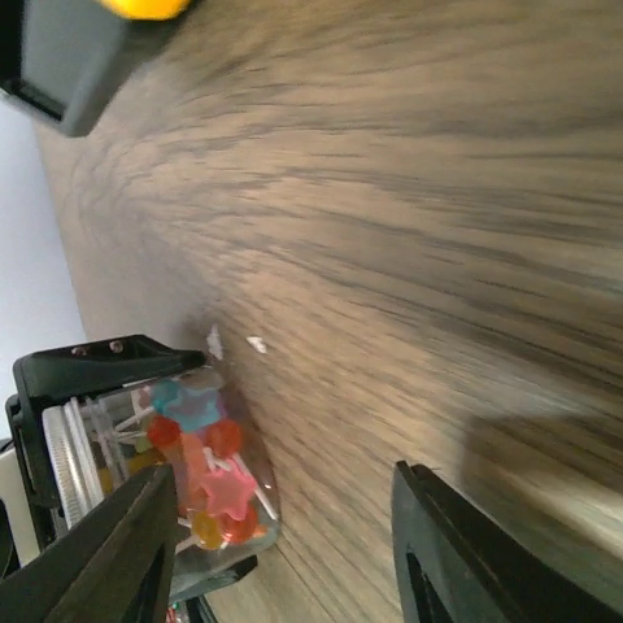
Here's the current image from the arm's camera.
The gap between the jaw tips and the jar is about 98 mm.
